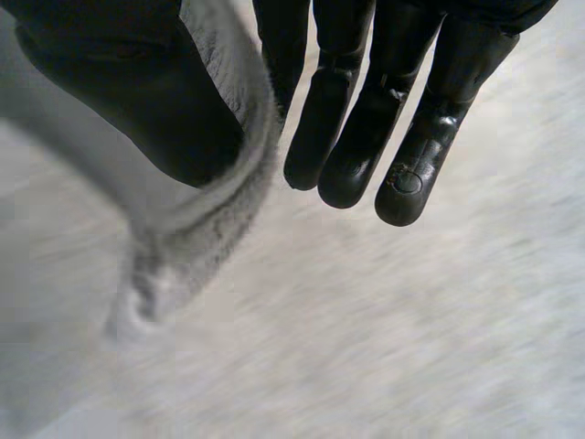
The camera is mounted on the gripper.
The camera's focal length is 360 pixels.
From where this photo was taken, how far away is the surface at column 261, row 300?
56.4 centimeters
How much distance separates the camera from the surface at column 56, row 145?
56.5 centimeters
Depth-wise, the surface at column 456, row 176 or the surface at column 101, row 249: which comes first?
the surface at column 101, row 249
